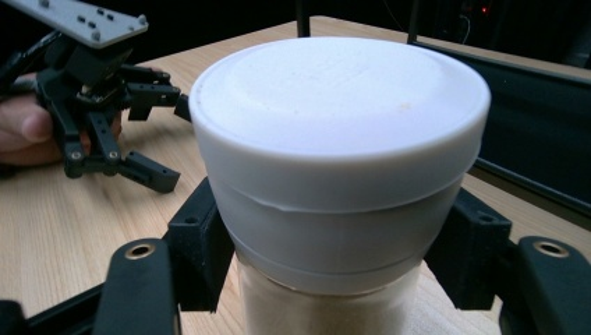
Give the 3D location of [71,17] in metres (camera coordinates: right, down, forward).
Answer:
(-0.167, -0.112, 0.224)

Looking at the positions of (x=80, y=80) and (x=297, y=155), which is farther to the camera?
(x=80, y=80)

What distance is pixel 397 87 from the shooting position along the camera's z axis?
2.45 inches

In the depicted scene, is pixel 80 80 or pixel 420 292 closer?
pixel 420 292

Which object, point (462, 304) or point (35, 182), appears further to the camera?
point (35, 182)

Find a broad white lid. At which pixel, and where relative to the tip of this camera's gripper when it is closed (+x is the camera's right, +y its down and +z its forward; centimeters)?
[339,103], offset (0.0, -1.9, -5.4)

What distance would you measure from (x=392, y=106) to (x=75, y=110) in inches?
10.84

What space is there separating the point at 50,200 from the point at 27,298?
0.09m

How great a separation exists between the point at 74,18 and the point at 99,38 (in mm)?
25

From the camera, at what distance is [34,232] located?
227 mm

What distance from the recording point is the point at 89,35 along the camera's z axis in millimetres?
220

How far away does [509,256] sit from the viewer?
7.0 cm

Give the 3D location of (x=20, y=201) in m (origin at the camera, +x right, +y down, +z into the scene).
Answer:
(-0.233, 0.029, 0.255)

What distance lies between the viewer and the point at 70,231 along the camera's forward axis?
0.23 meters

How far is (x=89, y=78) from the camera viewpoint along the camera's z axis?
0.772 ft

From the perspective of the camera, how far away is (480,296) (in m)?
0.07

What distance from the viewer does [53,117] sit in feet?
0.78
